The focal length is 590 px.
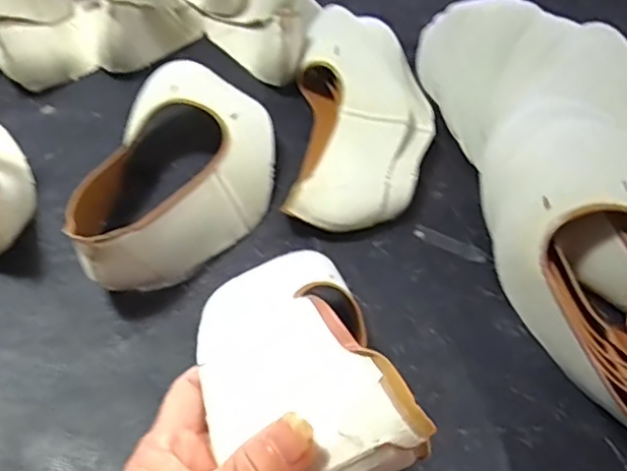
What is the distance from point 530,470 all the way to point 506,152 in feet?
0.817

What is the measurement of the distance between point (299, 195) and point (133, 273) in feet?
0.490

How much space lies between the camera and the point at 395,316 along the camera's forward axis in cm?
47.4

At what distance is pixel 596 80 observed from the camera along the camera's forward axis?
49.0 centimetres

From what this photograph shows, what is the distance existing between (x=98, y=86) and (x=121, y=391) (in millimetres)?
330

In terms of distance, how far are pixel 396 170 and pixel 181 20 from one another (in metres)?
0.323

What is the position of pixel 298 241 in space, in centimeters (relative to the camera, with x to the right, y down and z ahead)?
(-1.3, 0.5, 50.7)

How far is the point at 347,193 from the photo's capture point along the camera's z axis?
1.649ft

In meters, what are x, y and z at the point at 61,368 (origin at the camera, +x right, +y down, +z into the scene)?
(-0.178, 0.094, 0.416)

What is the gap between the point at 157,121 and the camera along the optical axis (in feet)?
1.675

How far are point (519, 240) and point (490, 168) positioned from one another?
0.252 feet

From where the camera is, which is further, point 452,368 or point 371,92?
point 371,92

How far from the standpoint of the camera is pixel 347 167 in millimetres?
512

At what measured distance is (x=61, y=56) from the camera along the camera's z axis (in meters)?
0.581

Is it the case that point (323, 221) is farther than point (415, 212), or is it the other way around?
point (415, 212)

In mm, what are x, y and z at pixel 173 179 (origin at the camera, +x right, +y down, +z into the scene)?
(-125, -50, 528)

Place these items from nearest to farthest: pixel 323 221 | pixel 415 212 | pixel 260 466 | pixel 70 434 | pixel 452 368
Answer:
pixel 260 466 < pixel 70 434 < pixel 452 368 < pixel 323 221 < pixel 415 212

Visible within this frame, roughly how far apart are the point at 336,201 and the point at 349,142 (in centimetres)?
6.1

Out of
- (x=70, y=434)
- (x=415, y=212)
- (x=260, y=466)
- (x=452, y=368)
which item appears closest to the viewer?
(x=260, y=466)

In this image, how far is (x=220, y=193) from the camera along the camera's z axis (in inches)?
18.95

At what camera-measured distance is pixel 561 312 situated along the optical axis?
1.407 ft

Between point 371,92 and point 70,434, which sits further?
point 371,92

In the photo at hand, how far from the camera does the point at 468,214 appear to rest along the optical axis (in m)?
0.545
